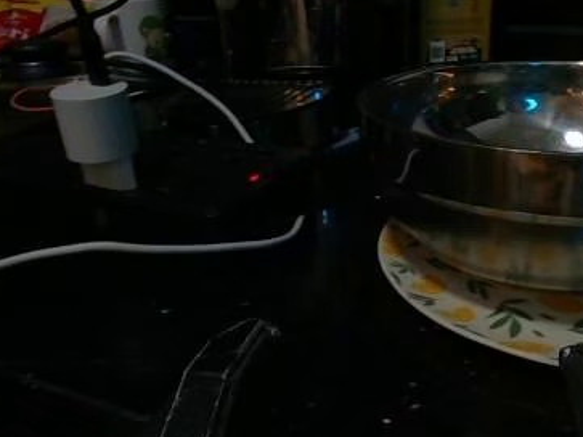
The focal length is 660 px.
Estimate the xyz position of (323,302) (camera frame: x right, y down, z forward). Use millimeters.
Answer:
(14, 36, 279)

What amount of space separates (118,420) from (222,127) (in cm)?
23.5

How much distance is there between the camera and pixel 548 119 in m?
0.318

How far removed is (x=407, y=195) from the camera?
256mm

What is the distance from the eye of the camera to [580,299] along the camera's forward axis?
0.250 meters

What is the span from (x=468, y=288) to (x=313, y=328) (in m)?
0.067

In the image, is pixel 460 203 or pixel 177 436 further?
pixel 460 203

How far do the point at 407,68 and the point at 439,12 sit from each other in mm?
60

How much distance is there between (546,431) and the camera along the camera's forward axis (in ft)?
0.637

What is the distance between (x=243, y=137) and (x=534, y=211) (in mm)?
228

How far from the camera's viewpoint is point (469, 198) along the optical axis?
230 millimetres

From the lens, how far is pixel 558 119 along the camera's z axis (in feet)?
1.035

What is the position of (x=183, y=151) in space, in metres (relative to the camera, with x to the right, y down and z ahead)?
(-0.059, -0.037, 0.383)

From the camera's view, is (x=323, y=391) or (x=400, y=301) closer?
(x=323, y=391)

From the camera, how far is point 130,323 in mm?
275

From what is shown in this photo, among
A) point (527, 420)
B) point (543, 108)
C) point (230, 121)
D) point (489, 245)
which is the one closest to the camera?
point (527, 420)

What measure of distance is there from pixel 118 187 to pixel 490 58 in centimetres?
38.0

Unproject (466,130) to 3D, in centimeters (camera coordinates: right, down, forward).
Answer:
(8.8, -4.4, 32.6)

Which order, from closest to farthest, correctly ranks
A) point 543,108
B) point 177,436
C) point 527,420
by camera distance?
point 177,436, point 527,420, point 543,108

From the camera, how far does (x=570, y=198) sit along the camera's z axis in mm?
210

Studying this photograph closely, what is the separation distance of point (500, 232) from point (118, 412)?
14.7 centimetres

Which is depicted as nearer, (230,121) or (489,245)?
(489,245)

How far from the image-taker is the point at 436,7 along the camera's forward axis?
1.851 ft
